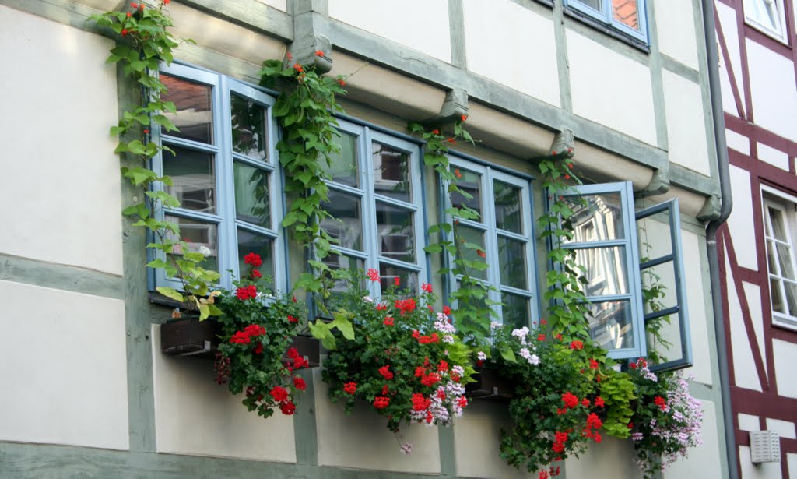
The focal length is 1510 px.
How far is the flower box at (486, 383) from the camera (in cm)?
895.3
